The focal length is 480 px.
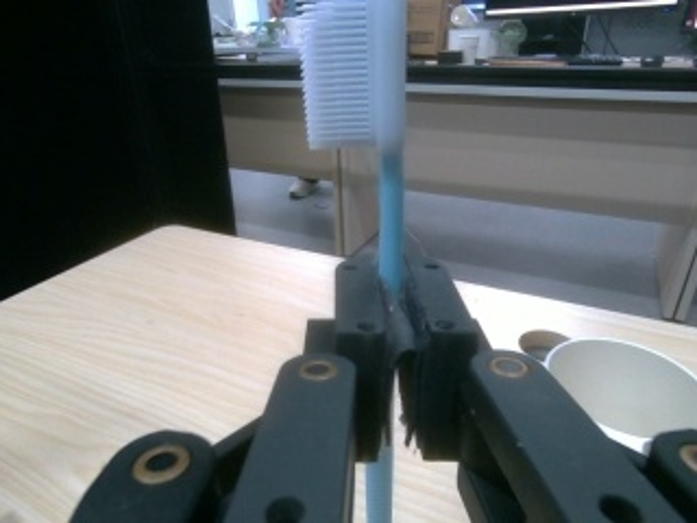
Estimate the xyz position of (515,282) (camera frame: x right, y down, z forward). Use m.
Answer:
(0.585, 0.073, 1.670)

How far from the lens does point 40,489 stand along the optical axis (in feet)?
1.00

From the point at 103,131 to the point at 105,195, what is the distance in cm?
18.4

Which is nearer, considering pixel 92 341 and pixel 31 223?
pixel 92 341

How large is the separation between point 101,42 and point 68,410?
49.78 inches

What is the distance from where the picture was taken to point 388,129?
0.287ft

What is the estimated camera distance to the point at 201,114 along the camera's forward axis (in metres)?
1.42

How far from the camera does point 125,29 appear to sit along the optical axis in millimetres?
1274

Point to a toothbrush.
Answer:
(384, 164)

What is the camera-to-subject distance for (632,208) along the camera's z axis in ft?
4.45

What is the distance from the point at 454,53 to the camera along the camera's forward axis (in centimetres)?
162.2

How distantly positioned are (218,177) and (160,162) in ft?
0.60

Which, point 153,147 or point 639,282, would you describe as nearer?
point 153,147

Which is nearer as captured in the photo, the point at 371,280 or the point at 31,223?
the point at 371,280

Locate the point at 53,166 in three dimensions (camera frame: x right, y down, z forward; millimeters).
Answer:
(-799, -257, 1264)

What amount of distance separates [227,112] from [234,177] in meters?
1.01

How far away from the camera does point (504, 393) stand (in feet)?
0.22

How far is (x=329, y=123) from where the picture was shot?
93mm
